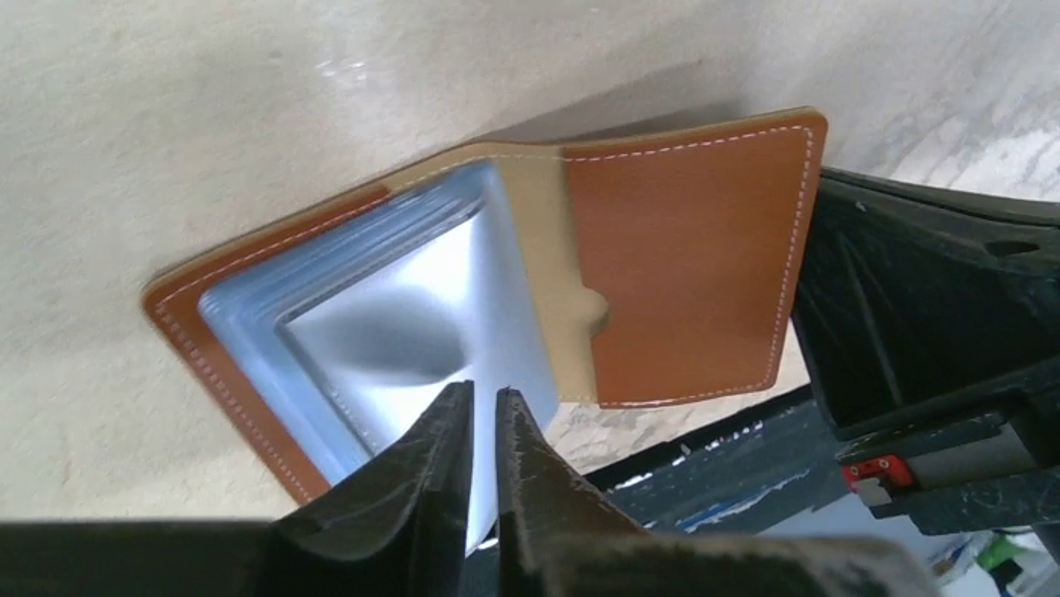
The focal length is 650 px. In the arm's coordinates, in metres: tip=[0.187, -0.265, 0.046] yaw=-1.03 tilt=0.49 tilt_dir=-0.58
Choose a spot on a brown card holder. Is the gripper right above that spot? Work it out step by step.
Brown card holder: at (662, 218)
Spot straight below the gripper: (444, 333)
Error right in the image ≈ 0.053 m
Error up in the image ≈ 0.029 m
Image right, in the arm's axes = (cos(yaw), sin(yaw)) = (cos(-1.03), sin(-1.03)) = (0.515, -0.857)
Image up, in the arm's axes = (-sin(yaw), cos(yaw)) = (0.857, 0.515)
Move = error right × image right + error up × image up = 0.053 × (0.515, -0.857) + 0.029 × (0.857, 0.515) = (0.052, -0.030) m
Target = tip + move = (0.187, -0.265) + (0.052, -0.030) = (0.239, -0.295) m
Distance to move = √(0.052² + (-0.030)²) = 0.060 m
Lined up (within 0.02 m)? 0.060 ≥ 0.02, so no
